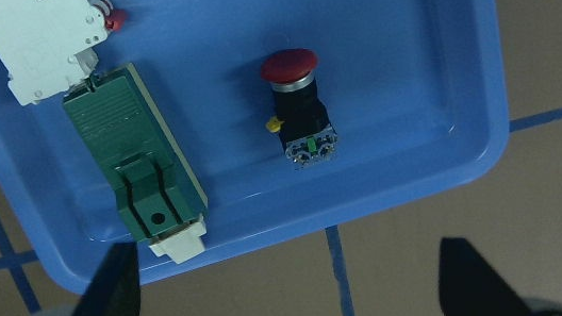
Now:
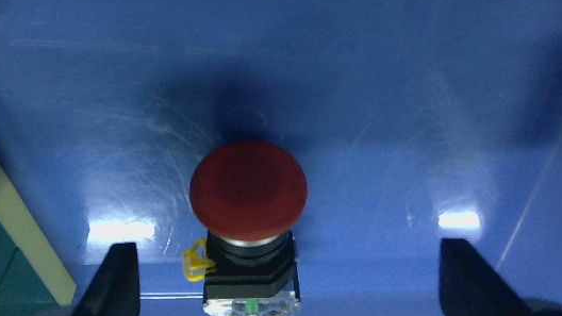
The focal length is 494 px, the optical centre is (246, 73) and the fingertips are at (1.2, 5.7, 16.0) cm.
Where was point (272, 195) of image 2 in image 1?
[299, 60]
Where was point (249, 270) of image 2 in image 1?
[302, 113]
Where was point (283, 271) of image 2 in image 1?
[321, 114]
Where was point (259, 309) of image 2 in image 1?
[316, 147]
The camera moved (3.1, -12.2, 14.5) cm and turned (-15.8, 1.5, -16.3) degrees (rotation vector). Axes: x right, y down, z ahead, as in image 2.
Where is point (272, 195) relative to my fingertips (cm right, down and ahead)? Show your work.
Same point in image 1: (299, 60)
Lens distortion: small
With the camera's turn undone = (299, 60) rotated by (15.8, -1.5, 16.3) degrees = (309, -64)
Shift in y = -64 - 195 = -259 px
Pixels from centre = -64 - 73 = -137 px
Depth = (focal length · move down - pixels from centre · move ahead) / shift = (494 · (-12.2) - (-137) · 14.5) / (-259) = (-6026.8 - (-1986.5)) / (-259) = -4040.3 / (-259) = 15.6 cm
Right of the camera = (x - centre x) · depth / focal length = (272 - 246) · 15.6 / 494 = 0.8 cm
Down from the camera = (y - centre y) · depth / focal length = (195 - 73) · 15.6 / 494 = 3.9 cm
Offset = (right, down, depth) - fingertips = (0.8, 3.9, 15.6) - (1.2, 5.7, 16.0) = (-0.4, -1.8, -0.4) cm
Would closing now pinch that exact spot? no
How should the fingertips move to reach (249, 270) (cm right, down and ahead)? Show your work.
Same point in image 1: (302, 113)
Lens distortion: small
With the camera's turn undone = (302, 113) rotated by (15.8, -1.5, 16.3) degrees = (295, -10)
Shift in y = -10 - 270 = -280 px
Pixels from centre = -10 - 73 = -83 px
Depth = (focal length · move down - pixels from centre · move ahead) / shift = (494 · (-12.2) - (-83) · 14.5) / (-280) = (-6026.8 - (-1203.5)) / (-280) = -4823.3 / (-280) = 17.2 cm
Right of the camera = (x - centre x) · depth / focal length = (249 - 246) · 17.2 / 494 = 0.1 cm
Down from the camera = (y - centre y) · depth / focal length = (270 - 73) · 17.2 / 494 = 6.9 cm
Offset = (right, down, depth) - fingertips = (0.1, 6.9, 17.2) - (1.2, 5.7, 16.0) = (-1.1, 1.2, 1.2) cm
Would closing now pinch that exact spot? maybe
